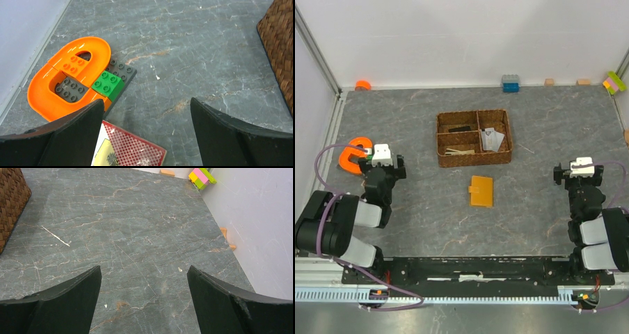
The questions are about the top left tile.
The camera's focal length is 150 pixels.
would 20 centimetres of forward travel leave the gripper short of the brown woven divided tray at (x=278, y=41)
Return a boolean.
False
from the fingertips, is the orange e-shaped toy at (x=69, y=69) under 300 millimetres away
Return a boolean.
True
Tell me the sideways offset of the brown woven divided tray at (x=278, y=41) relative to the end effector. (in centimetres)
Relative to the jaws, the side-to-side position of the brown woven divided tray at (x=278, y=41) is 18.4 centimetres right.
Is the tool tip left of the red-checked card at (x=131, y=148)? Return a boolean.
False
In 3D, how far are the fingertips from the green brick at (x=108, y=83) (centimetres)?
The separation between the fingertips and the green brick at (x=108, y=83) measures 8.1 centimetres.
